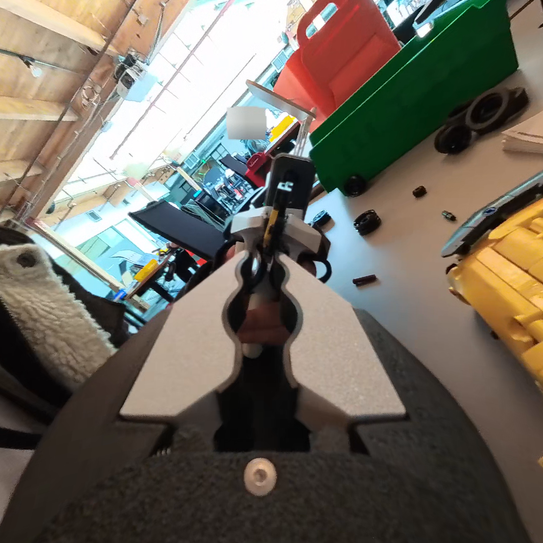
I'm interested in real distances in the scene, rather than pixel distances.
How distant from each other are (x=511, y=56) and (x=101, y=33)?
539.7 centimetres

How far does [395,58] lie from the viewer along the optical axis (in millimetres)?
545

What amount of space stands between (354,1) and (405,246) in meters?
0.916

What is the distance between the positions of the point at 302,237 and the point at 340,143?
336mm

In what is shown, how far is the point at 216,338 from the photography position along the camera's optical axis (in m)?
0.083

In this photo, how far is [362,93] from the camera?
1.895 ft

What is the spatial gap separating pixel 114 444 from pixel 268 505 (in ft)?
0.112

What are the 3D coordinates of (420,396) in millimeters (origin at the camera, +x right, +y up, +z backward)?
(36, -30, -67)

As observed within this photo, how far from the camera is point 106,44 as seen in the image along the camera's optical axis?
3.833m

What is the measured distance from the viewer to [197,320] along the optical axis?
0.292 ft

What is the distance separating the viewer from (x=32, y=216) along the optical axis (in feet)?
16.175

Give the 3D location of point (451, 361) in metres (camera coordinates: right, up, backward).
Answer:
(0.107, -0.055, -0.167)

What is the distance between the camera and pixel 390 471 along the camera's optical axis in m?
0.049

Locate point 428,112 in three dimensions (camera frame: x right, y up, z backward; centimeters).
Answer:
(22.4, 22.5, -41.8)

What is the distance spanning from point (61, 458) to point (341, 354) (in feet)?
0.222

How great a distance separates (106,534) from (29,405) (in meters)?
0.249

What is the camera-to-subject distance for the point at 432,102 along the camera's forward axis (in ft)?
1.350

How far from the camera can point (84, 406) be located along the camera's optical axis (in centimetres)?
6.3
